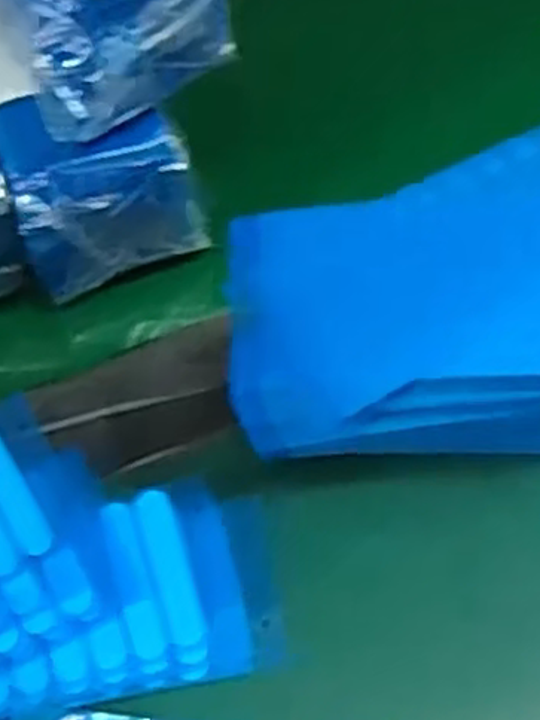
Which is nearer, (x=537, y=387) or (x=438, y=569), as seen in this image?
(x=537, y=387)

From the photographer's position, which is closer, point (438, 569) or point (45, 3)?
point (45, 3)

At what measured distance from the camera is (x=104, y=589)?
0.307 m

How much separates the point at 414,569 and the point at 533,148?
0.450 ft

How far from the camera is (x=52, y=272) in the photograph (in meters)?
0.360

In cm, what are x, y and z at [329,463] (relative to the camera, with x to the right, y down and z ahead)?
(2.0, 3.5, 34.2)

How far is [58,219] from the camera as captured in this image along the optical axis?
343mm

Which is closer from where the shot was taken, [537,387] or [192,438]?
[537,387]

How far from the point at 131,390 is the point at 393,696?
0.134 m

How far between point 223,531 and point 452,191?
5.01 inches

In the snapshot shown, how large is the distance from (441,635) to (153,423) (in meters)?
0.118

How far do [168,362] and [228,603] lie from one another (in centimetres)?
9.0

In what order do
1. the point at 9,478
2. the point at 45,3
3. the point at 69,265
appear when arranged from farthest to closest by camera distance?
the point at 69,265
the point at 9,478
the point at 45,3

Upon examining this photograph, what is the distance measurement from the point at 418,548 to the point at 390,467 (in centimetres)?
2.9

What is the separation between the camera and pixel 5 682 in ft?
0.976

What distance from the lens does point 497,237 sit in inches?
12.16

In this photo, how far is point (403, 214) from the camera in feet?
1.025

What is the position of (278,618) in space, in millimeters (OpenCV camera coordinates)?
(3, 81, 316)

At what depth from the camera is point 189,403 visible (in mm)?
348

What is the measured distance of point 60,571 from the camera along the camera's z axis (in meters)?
0.309

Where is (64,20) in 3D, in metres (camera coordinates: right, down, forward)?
(-0.058, -0.095, 0.294)

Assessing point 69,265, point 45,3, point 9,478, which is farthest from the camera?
point 69,265

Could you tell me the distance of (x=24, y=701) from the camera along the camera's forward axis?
292mm
